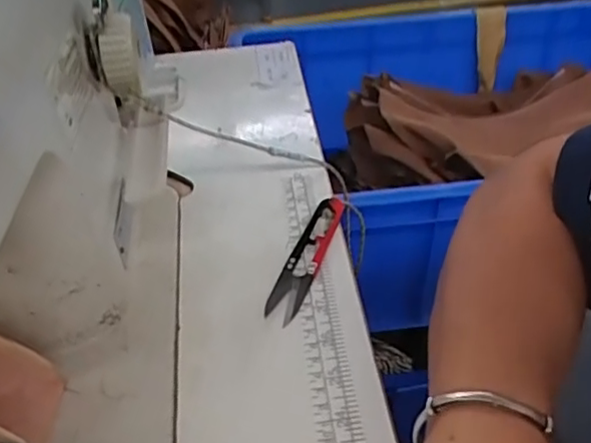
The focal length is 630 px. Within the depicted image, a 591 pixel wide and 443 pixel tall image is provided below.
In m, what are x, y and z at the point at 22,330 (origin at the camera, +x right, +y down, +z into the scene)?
(-0.152, 0.061, 0.352)

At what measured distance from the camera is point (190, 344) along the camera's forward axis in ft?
1.216

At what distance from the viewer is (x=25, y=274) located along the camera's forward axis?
1.074 feet

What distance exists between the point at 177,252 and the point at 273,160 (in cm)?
10.3

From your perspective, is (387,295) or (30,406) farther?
(387,295)

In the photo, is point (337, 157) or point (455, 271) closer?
point (455, 271)

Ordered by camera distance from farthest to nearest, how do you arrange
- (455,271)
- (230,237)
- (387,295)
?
(387,295), (230,237), (455,271)

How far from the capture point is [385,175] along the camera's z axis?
2.268 feet

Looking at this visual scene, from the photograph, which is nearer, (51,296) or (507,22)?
(51,296)

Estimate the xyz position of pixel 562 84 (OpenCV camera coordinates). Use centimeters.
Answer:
(33.5, -17.2, 79.2)

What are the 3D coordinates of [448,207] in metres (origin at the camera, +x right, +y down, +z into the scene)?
(0.139, -0.012, 0.573)

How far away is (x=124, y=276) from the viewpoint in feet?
1.280

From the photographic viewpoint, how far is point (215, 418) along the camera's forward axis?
1.079 feet

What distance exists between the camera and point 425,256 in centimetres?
62.2

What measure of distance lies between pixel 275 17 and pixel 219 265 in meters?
2.230

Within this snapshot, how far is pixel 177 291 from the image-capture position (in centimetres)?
40.0

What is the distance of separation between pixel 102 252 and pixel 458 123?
0.550 metres

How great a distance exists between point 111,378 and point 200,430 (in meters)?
0.066

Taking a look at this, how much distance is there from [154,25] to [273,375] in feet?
1.453

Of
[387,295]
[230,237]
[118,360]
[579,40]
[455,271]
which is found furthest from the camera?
[579,40]

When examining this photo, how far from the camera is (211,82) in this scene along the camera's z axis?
0.596 m

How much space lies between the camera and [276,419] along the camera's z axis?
32.9 centimetres

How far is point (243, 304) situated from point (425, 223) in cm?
25.1
